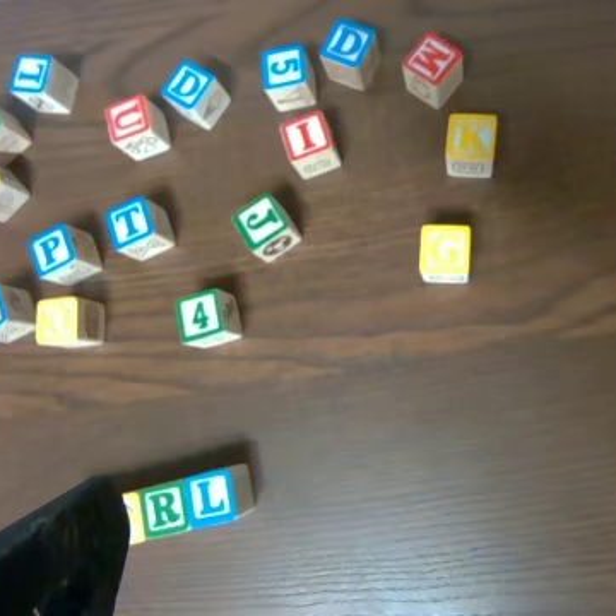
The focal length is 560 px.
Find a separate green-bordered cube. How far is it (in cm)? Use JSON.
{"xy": [207, 310], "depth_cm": 35.3}
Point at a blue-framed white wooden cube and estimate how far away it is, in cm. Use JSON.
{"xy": [139, 223], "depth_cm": 37.0}
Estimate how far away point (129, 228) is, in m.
0.37
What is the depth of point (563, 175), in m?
0.37
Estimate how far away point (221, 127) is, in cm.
40.8
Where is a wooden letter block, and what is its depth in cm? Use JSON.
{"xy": [432, 65], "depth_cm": 36.0}
